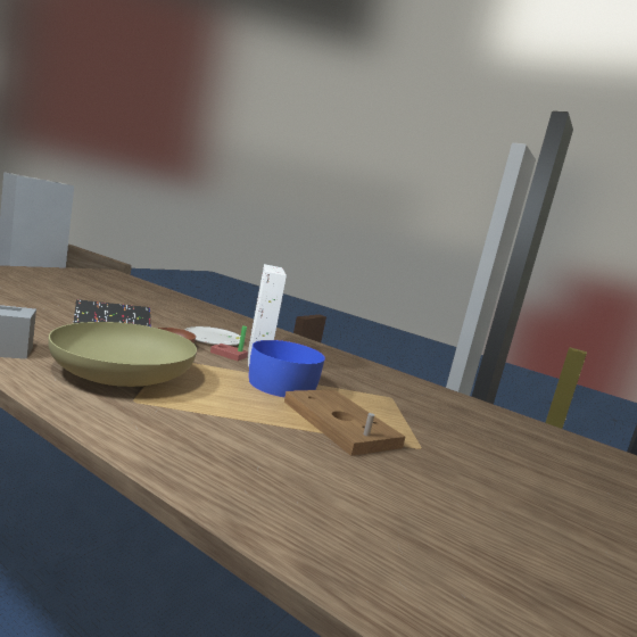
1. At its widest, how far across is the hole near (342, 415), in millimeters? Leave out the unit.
38
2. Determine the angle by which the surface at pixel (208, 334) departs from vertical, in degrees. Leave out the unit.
89
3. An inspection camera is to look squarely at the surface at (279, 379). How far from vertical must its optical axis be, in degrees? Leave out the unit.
86
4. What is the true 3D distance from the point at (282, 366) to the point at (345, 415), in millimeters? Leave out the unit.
145
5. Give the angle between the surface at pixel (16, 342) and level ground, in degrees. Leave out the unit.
90
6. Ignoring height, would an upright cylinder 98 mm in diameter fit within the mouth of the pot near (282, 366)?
yes
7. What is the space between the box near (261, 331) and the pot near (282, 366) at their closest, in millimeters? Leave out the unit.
14
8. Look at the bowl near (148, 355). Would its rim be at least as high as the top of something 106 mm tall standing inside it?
no
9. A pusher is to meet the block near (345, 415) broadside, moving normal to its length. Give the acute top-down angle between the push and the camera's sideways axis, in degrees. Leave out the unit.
37
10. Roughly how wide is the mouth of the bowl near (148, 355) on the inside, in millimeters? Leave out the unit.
233
